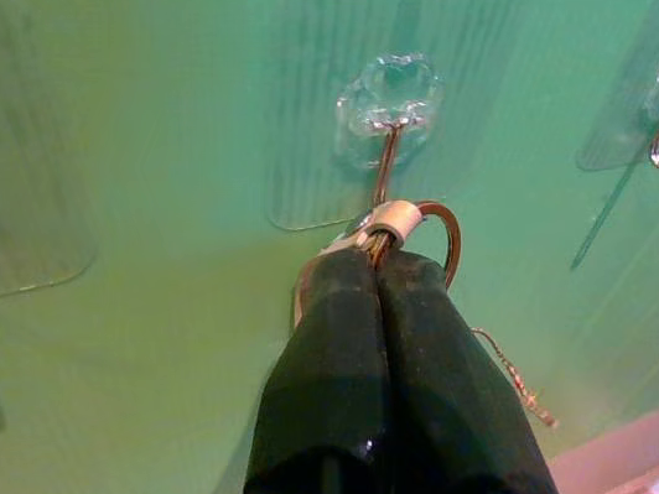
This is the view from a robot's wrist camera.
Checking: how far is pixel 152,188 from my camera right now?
About 4.1 in.
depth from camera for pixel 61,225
About 4.0 in.
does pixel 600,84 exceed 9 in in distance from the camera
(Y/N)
N.
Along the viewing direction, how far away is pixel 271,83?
About 3.9 in.
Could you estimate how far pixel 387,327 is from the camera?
About 2.9 in.
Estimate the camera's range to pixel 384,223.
About 4.0 in.
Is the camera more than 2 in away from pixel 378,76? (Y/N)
Y.
